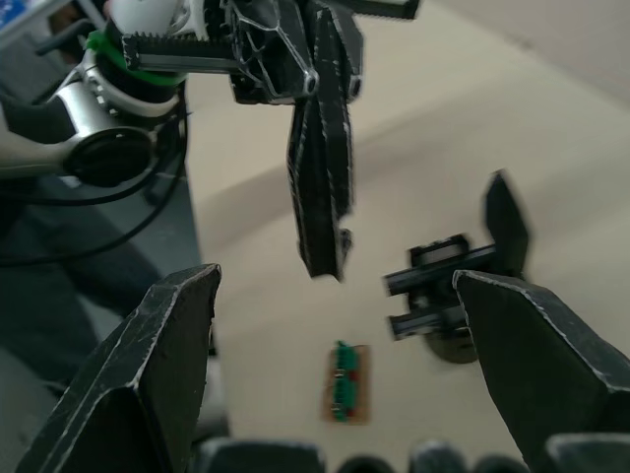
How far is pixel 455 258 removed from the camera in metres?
0.221

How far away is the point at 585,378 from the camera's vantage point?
62mm

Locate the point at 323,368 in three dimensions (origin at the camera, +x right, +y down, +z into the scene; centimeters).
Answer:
(0.4, 9.3, 27.6)

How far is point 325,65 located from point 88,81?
0.251 m

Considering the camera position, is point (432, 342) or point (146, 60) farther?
point (432, 342)

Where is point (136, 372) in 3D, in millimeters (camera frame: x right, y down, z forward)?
(-28, 21, 60)

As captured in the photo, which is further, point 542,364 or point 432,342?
point 432,342

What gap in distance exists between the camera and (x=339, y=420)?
9.88 inches

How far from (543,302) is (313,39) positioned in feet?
0.264

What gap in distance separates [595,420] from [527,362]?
0.015 m

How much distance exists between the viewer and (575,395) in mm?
64

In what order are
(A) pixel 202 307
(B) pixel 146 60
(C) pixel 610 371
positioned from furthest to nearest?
(B) pixel 146 60
(A) pixel 202 307
(C) pixel 610 371

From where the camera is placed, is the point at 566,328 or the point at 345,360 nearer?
the point at 566,328

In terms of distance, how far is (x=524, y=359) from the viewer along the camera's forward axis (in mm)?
76

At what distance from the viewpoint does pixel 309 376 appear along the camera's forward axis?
0.275 metres

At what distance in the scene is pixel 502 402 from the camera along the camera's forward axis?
0.281 ft

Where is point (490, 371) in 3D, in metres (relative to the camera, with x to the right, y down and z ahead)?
(0.040, 0.031, 0.091)

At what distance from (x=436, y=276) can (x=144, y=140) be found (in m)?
0.240

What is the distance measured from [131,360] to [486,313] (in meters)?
0.076

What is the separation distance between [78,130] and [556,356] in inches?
12.43

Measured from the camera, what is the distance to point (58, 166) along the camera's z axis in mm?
284

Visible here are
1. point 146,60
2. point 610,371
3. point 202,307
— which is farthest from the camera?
point 146,60

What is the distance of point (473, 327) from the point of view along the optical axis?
98 mm
